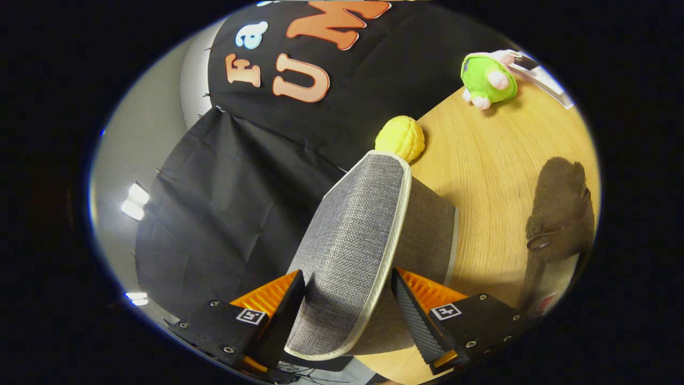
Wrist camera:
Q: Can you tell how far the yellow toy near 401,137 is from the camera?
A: The depth at the yellow toy near 401,137 is 38.5 centimeters.
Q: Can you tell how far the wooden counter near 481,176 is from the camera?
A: The depth at the wooden counter near 481,176 is 21.5 centimeters.
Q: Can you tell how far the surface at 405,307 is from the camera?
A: The depth at the surface at 405,307 is 9.3 centimeters.
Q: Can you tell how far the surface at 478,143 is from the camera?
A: The depth at the surface at 478,143 is 23.6 centimeters.
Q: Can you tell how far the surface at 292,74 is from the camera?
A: The depth at the surface at 292,74 is 53.8 centimeters.
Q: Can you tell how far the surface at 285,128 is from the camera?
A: The depth at the surface at 285,128 is 90.2 centimeters.
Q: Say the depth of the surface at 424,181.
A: The image puts the surface at 424,181 at a depth of 35.7 centimeters.
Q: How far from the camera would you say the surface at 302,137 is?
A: From where the picture was taken, the surface at 302,137 is about 94.0 centimeters away.
